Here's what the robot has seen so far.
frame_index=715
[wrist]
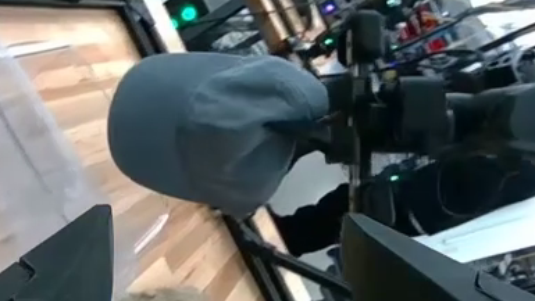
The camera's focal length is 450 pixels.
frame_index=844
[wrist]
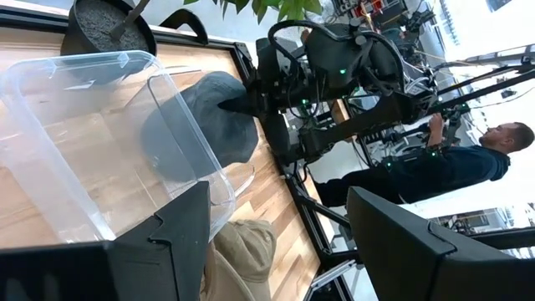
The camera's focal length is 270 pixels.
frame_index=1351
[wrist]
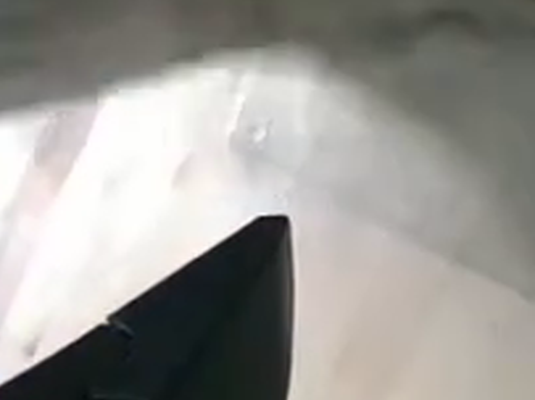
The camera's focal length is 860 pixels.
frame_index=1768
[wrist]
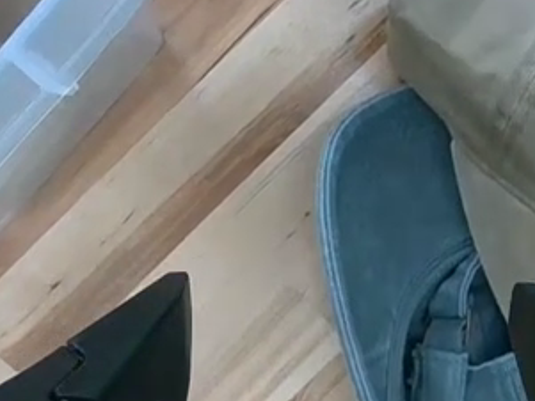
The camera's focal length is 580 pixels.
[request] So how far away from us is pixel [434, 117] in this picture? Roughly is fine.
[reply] Pixel [434, 117] is at a depth of 10 inches.
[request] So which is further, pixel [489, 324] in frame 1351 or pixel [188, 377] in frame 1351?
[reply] When pixel [489, 324] in frame 1351 and pixel [188, 377] in frame 1351 are compared by camera distance, the farther is pixel [489, 324] in frame 1351.
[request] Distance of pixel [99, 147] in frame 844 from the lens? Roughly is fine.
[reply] The distance between the lens and pixel [99, 147] in frame 844 is 16 inches.
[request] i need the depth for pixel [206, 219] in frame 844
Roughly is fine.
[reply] The range from the camera to pixel [206, 219] in frame 844 is 4 inches.
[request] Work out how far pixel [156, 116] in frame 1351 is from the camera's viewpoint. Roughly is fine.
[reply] Pixel [156, 116] in frame 1351 is at a depth of 14 inches.
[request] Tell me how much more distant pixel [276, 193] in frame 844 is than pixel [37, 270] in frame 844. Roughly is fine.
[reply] With pixel [37, 270] in frame 844 set to zero depth, pixel [276, 193] in frame 844 sits at 30 inches.
